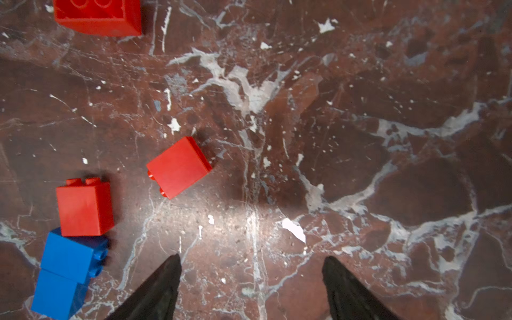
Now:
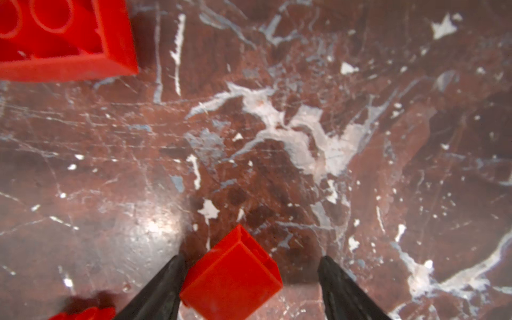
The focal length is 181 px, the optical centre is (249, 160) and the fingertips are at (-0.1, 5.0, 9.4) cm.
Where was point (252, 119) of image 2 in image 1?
[205, 71]
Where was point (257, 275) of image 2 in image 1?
[194, 161]
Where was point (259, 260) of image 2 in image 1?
[196, 153]
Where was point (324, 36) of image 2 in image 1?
[251, 25]
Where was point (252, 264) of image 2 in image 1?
[191, 154]
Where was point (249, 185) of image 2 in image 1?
[200, 112]
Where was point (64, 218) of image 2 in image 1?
[89, 118]
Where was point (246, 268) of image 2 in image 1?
[189, 155]
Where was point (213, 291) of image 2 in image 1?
[167, 168]
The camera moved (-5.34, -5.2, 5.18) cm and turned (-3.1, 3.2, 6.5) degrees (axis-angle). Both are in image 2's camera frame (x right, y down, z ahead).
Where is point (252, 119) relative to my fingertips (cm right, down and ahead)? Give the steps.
Match in image 1: (205, 71)
Lens distortion: small
Without the rotation = (205, 71) rotated by (3.1, -3.2, -6.5) degrees = (182, 63)
Shift in x = 182 − 252 = -70 px
Pixels from centre = 182 − 249 = -67 px
Depth = (focal length × move right − pixels from centre × move ahead) / shift = (181 × (-5.34) − (-67) × 5.18) / (-70) = (-966.54 − (-347.06)) / (-70) = -619.48 / (-70) = 8.8 cm
Right of the camera = (x − centre x) × depth / focal length = (252 − 249) × 8.8 / 181 = 0.1 cm
Down from the camera = (y − centre y) × depth / focal length = (119 − 160) × 8.8 / 181 = -2.0 cm
Offset = (right, down, depth) − fingertips = (0.1, -2.0, 8.8) − (-0.1, 5.0, 9.4) = (0.2, -7.0, -0.6) cm
Between the fingers? no
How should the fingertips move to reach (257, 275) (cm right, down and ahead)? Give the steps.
Match in image 1: (194, 161)
Lens distortion: small
Without the rotation = (194, 161) rotated by (3.1, -3.2, -6.5) degrees = (183, 158)
Shift in y = 158 − 275 = -117 px
Pixels from centre = 158 − 160 = -2 px
Depth = (focal length × move down − pixels from centre × move ahead) / shift = (181 × (-5.2) − (-2) × 5.18) / (-117) = (-941.2 − (-10.36)) / (-117) = -930.84 / (-117) = 8.0 cm
Right of the camera ≈ 0.4 cm
Down from the camera ≈ 4.7 cm
Offset = (right, down, depth) − fingertips = (0.4, 4.7, 8.0) − (-0.1, 5.0, 9.4) = (0.5, -0.3, -1.4) cm
Between the fingers? yes
